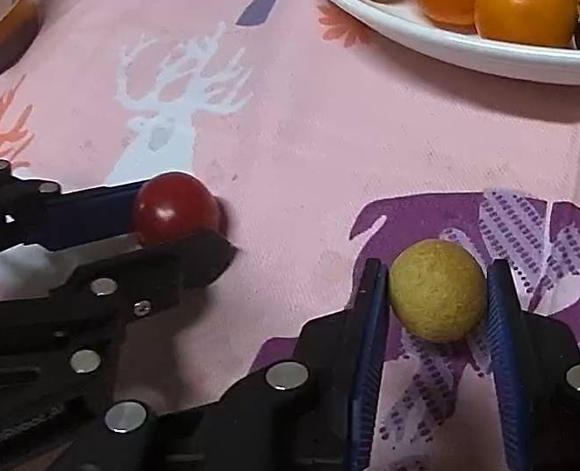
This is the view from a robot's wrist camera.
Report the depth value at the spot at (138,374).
approx. 0.171 m
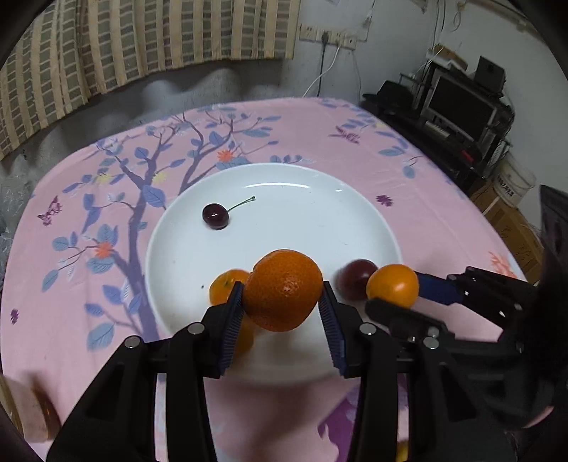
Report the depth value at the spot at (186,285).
approx. 0.191 m
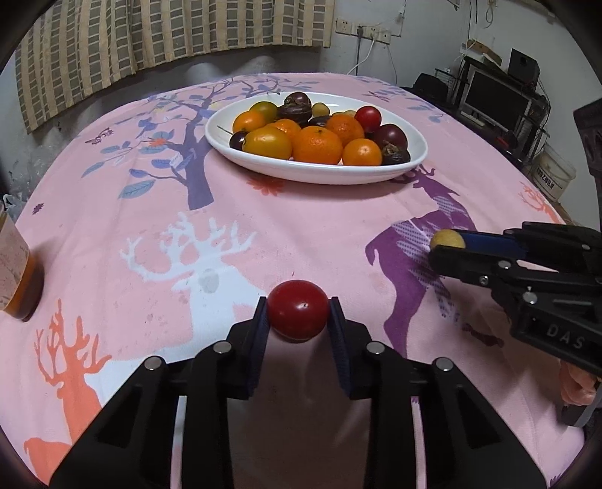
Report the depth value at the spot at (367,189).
approx. 0.197 m
